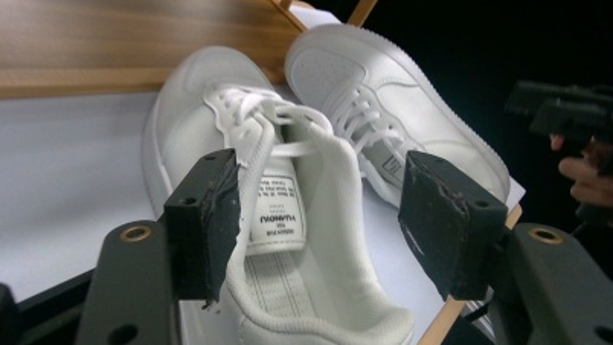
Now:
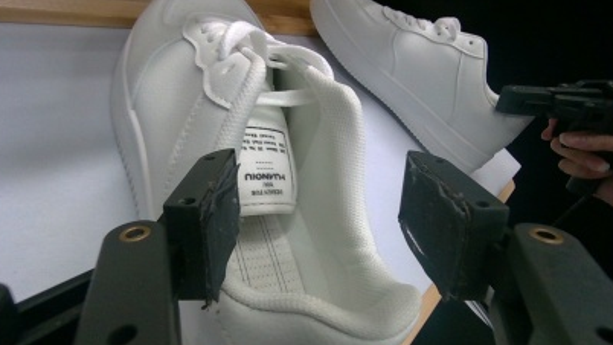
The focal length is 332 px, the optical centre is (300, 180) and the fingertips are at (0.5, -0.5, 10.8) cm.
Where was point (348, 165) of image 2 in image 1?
[348, 206]
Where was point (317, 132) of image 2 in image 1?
[321, 177]
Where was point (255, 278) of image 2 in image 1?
[272, 309]
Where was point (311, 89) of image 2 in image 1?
[314, 141]
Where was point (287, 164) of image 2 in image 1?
[296, 206]
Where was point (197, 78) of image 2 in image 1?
[217, 138]
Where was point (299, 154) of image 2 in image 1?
[307, 198]
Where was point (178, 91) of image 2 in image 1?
[202, 150]
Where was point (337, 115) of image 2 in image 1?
[337, 163]
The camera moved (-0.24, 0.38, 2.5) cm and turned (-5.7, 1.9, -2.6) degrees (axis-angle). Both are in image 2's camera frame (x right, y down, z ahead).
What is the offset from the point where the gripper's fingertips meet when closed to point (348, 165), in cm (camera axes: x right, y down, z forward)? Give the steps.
Match in image 1: (348, 206)
Lens distortion: small
Corrected for the turn = (348, 206) rotated by (5.7, -1.9, 2.6) degrees = (336, 175)
Parallax in x = 336 - 348 = -12 px
Pixels from centre = 336 - 300 = 36 px
Depth = (focal length · move right - pixels from centre · move ahead) / parallax = (332 · (-0.24) - 36 · 2.5) / (-12) = (-79.68 - 90) / (-12) = -169.68 / (-12) = 14.1 cm
Right of the camera = (x - centre x) · depth / focal length = (348 - 300) · 14.1 / 332 = 2.0 cm
Down from the camera = (y - centre y) · depth / focal length = (165 - 180) · 14.1 / 332 = -0.6 cm
From the fingertips = (right, down, depth) - fingertips = (2.0, -0.6, 14.1) - (0.5, -0.5, 10.8) = (1.5, -0.1, 3.3) cm
Between the fingers? no
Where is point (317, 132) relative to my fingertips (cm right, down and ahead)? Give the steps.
Match in image 1: (321, 177)
Lens distortion: small
Corrected for the turn = (321, 177) rotated by (5.7, -1.9, 2.6) degrees = (311, 145)
Parallax in y = 145 - 132 = 13 px
Pixels from centre = 145 - 180 = -35 px
Depth = (focal length · move down - pixels from centre · move ahead) / parallax = (332 · 0.38 - (-35) · 2.5) / 13 = (126.16 - (-87.5)) / 13 = 213.66 / 13 = 16.4 cm
Right of the camera = (x - centre x) · depth / focal length = (317 - 300) · 16.4 / 332 = 0.8 cm
Down from the camera = (y - centre y) · depth / focal length = (132 - 180) · 16.4 / 332 = -2.4 cm
From the fingertips = (right, down, depth) - fingertips = (0.8, -2.4, 16.4) - (0.5, -0.5, 10.8) = (0.3, -1.9, 5.6) cm
Between the fingers? no
